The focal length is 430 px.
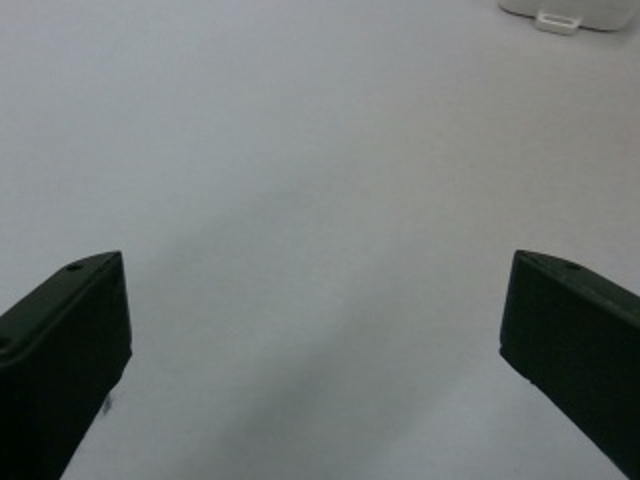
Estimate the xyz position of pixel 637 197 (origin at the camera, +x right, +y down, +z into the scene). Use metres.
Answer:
(0.137, -0.019, 0.200)

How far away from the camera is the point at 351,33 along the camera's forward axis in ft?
0.875

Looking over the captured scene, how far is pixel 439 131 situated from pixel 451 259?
75mm

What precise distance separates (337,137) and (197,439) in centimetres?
14.9

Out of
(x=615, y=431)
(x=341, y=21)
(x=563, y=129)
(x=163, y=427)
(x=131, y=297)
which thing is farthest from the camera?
(x=341, y=21)

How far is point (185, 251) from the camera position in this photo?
17.9cm

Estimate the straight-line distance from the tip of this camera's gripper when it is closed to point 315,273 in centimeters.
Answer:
6.3

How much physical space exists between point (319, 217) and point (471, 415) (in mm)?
95

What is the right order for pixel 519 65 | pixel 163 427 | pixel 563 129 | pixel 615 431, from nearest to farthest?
pixel 615 431, pixel 163 427, pixel 563 129, pixel 519 65

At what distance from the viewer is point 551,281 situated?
0.277 ft

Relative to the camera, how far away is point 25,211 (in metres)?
0.188

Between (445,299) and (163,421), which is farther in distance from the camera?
(445,299)

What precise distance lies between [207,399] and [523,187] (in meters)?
0.162

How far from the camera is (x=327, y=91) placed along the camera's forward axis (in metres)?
0.237

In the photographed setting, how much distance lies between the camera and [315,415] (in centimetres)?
14.6

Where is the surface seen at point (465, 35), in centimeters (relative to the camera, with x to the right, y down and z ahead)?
(8.6, -12.3, 26.6)

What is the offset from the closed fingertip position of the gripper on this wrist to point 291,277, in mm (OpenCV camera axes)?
(-12, 8, 61)

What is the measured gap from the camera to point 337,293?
0.171 metres

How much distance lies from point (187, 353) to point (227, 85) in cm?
15.3

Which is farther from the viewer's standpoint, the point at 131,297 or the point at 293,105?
the point at 293,105

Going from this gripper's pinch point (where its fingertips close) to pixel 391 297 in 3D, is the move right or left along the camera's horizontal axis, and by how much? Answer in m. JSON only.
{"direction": "right", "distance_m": 0.027}

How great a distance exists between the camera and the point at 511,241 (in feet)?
0.611

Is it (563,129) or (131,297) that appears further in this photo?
(563,129)

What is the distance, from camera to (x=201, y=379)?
0.150 metres

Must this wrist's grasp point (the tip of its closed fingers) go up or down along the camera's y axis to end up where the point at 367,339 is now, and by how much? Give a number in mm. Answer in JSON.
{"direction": "down", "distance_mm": 30}

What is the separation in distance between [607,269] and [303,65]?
0.180m

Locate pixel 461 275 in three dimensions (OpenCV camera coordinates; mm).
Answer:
(55, 14, 177)
